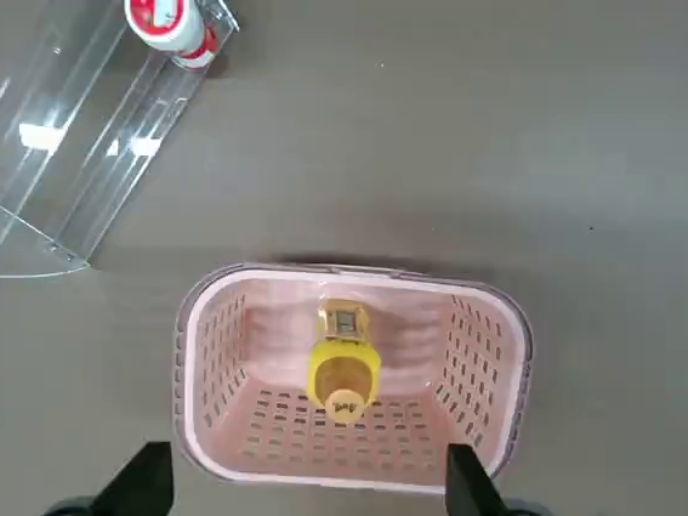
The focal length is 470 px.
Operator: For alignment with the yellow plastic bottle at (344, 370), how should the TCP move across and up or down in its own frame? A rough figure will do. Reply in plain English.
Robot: The sideways and vertical offset from the gripper's axis to the yellow plastic bottle at (344, 370) is 10 millimetres right and 35 millimetres down.
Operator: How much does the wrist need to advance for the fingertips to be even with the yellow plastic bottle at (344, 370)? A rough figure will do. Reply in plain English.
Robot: Around 216 millimetres forward.
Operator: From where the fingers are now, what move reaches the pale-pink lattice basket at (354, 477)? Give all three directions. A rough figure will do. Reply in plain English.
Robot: Should be 20 millimetres right, 148 millimetres down and 260 millimetres forward.
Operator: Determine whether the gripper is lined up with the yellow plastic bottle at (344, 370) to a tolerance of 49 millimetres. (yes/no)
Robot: yes
